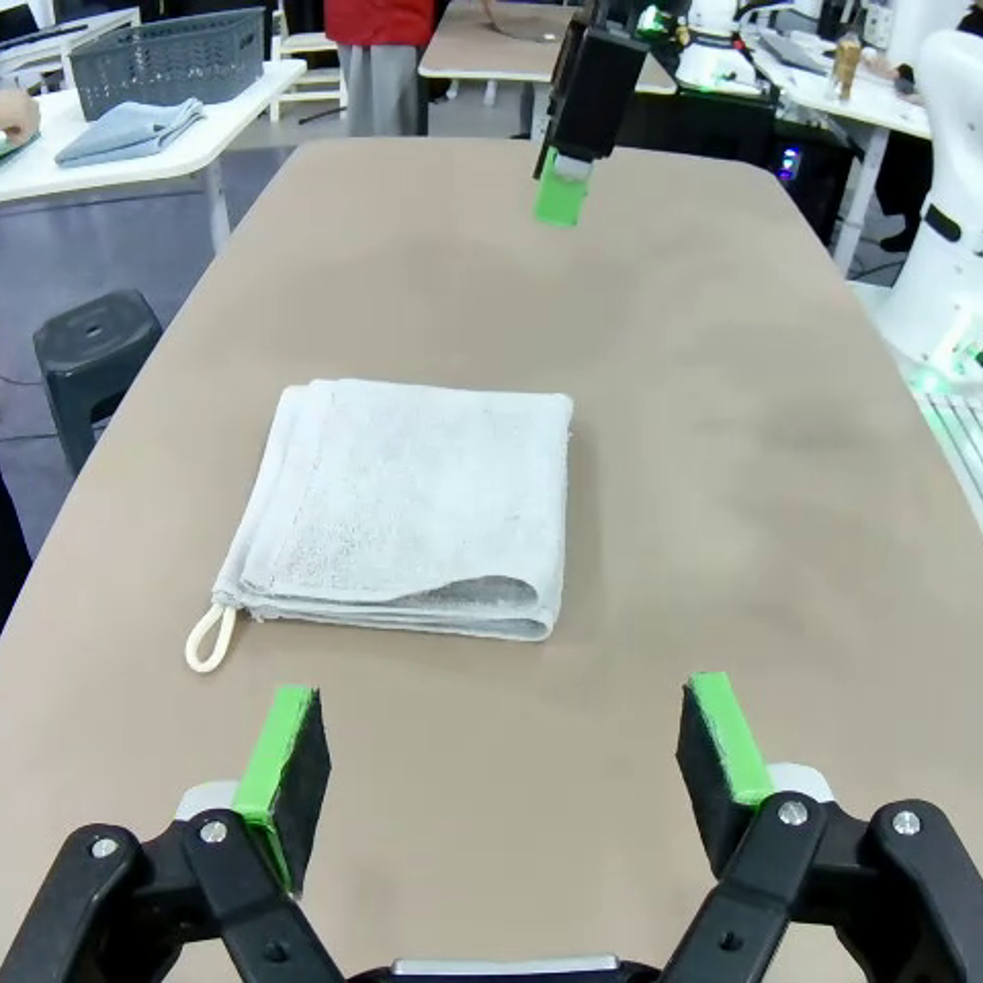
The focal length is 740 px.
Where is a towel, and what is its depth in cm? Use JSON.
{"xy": [410, 502], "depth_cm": 42.3}
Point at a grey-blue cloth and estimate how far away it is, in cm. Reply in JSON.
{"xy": [132, 132], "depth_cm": 81.1}
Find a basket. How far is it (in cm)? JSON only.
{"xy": [205, 56], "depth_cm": 95.6}
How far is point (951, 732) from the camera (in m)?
0.329
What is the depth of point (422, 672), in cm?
35.0
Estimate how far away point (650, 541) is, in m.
0.414
